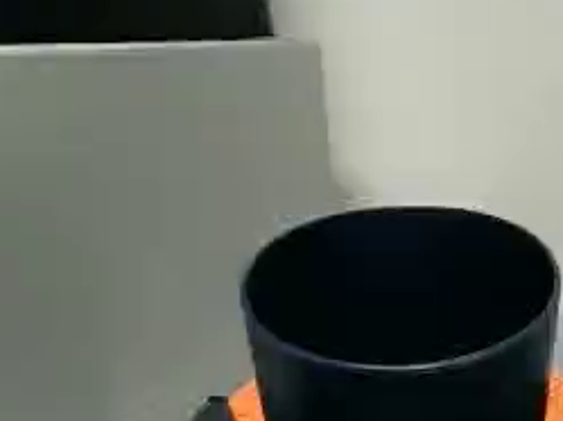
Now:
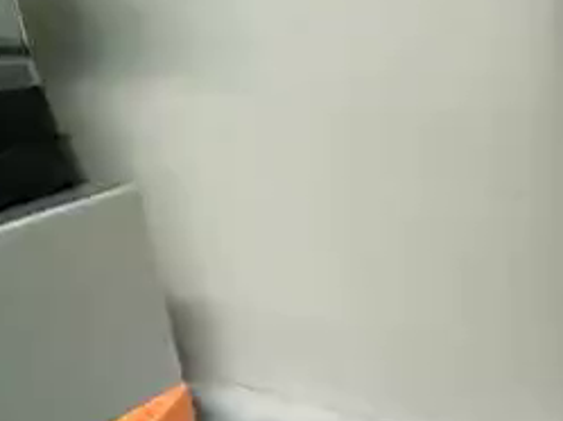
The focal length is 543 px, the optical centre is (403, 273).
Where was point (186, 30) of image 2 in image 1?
out of view
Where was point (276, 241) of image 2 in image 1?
[425, 105]
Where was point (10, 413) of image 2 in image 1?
[226, 202]
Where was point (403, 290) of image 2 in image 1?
[543, 140]
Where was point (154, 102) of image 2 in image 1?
out of view
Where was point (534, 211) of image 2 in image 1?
out of view
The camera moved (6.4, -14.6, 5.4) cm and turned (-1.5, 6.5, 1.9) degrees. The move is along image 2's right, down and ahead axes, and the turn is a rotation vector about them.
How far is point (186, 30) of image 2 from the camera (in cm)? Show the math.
Match in image 1: out of view, so can't triangulate
Estimated depth ~ 41.3 cm
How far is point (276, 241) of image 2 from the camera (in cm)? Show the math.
Match in image 1: (425, 105)
Lens distortion: small
Without the rotation = (425, 105) rotated by (1.5, -6.5, -1.9) degrees = (357, 89)
Parallax in y = 89 - 241 = -152 px
Pixels from centre = 89 - 273 = -184 px
Depth = (focal length * move down - pixels from centre * move ahead) / parallax = (543 * (-14.6) - (-184) * 5.4) / (-152) = (-7927.8 - (-993.6)) / (-152) = -6934.2 / (-152) = 45.6 cm
